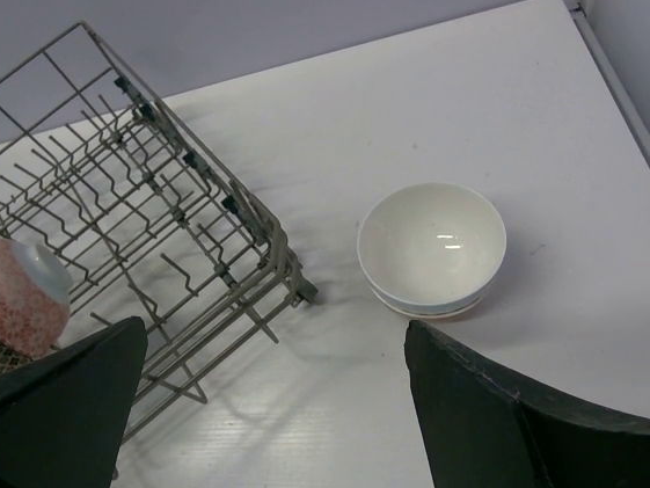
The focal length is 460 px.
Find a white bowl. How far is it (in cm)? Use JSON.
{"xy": [432, 240], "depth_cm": 43.6}
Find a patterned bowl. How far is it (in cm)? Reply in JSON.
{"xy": [15, 296], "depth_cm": 35.5}
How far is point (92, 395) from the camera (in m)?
0.110
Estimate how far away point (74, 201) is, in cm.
60.1
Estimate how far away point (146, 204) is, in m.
0.590
